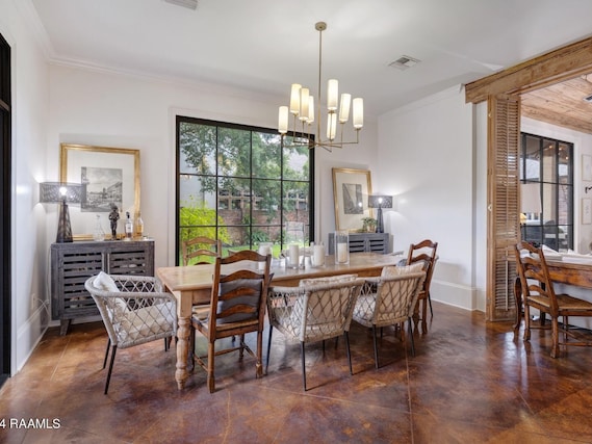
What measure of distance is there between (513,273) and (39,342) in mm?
5175

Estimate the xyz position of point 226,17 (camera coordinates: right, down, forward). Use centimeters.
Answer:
(-61, -179, 286)

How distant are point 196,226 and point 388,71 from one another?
3.11 metres

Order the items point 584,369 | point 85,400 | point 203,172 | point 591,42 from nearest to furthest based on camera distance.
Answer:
point 85,400 < point 584,369 < point 591,42 < point 203,172

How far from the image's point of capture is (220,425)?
191 centimetres

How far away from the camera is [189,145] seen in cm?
435

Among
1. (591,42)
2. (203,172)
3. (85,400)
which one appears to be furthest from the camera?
(203,172)

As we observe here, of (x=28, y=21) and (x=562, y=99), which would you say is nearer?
(x=28, y=21)

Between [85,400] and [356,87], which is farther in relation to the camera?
[356,87]

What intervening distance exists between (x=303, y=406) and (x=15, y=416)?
5.77ft

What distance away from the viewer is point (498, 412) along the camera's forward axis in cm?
204

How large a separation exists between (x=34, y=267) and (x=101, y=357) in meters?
1.14

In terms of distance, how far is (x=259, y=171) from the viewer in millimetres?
4787

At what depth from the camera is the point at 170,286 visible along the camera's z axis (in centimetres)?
233

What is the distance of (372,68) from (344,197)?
209 cm

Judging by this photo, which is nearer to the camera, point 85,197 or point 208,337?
point 208,337

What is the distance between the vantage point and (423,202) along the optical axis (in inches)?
194

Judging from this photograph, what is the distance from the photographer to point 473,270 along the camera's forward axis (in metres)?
4.24

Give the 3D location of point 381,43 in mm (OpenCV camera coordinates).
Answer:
(849, -1779, 3239)

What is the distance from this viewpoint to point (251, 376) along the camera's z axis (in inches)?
98.4

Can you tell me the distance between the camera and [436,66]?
375 centimetres

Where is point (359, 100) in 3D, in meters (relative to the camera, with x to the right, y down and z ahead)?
(0.55, -1.06, 2.83)

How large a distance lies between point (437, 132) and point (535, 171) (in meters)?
2.26
